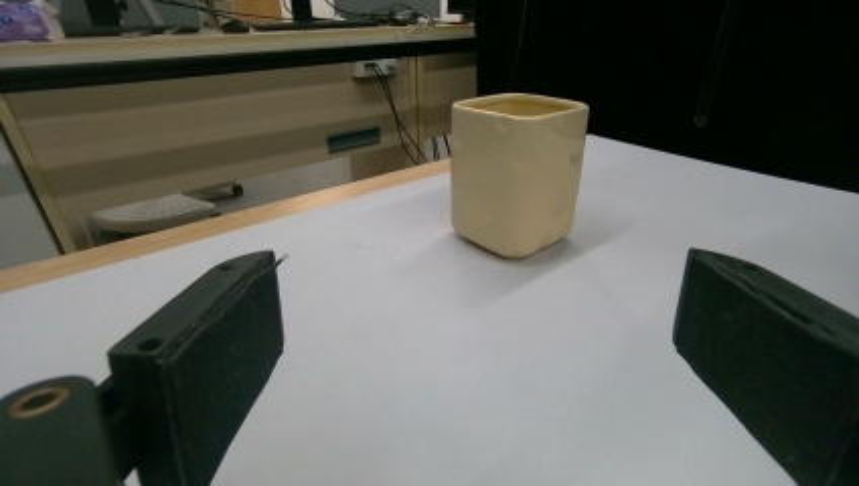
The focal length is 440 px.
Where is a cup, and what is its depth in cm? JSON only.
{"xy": [517, 130], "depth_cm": 28.7}
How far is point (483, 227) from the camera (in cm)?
33.8
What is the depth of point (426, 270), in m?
0.331
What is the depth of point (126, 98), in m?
1.152
